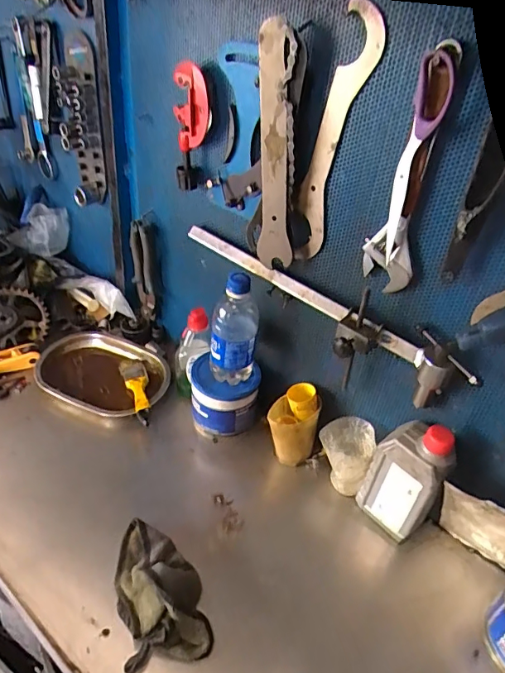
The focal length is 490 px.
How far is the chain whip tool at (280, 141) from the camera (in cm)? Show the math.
Opposite edges: (283, 15), (280, 267)
Actual size across the view ≈ 28.4 cm
Size in the image = √((283 - 280)² + (267 - 15)²) = 252 px
Depth = focal length × actual size / size in the image = 490 × 28.4 / 252 = 55.2 cm
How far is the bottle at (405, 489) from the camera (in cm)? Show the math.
Opposite edges: (440, 424), (386, 532)
Actual size across the view ≈ 15.1 cm
Size in the image = √((440 - 386)² + (532 - 424)²) = 121 px
Depth = focal length × actual size / size in the image = 490 × 15.1 / 121 = 61.1 cm
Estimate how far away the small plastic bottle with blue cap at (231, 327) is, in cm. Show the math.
Opposite edges: (241, 271), (229, 384)
Actual size across the view ≈ 15.5 cm
Size in the image = √((241 - 229)² + (384 - 271)²) = 114 px
Depth = focal length × actual size / size in the image = 490 × 15.5 / 114 = 66.6 cm
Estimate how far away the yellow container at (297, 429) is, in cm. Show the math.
Opposite edges: (303, 381), (287, 466)
Actual size across the view ≈ 12.5 cm
Size in the image = √((303 - 287)² + (466 - 381)²) = 86 px
Depth = focal length × actual size / size in the image = 490 × 12.5 / 86 = 71.2 cm
